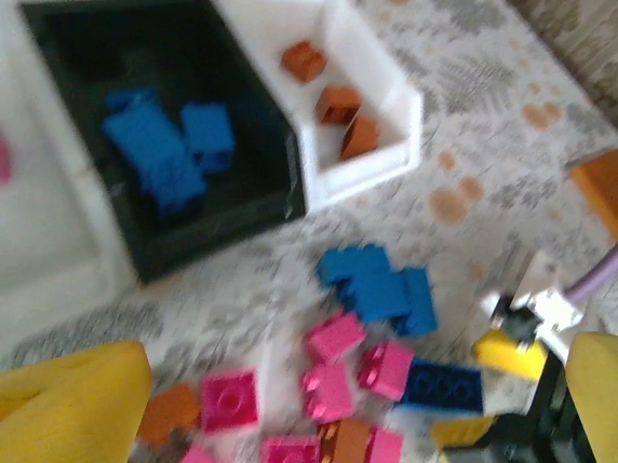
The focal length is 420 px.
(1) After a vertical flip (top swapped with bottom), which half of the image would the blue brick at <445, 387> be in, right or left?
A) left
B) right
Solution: B
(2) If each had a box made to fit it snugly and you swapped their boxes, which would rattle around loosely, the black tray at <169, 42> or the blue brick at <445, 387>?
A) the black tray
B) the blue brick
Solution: B
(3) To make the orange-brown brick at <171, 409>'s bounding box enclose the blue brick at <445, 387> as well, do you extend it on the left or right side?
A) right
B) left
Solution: A
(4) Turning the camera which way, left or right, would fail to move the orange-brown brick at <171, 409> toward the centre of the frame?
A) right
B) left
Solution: A
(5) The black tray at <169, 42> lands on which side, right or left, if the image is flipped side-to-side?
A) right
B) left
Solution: A
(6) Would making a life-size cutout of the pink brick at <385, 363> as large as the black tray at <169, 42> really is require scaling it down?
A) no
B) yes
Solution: A
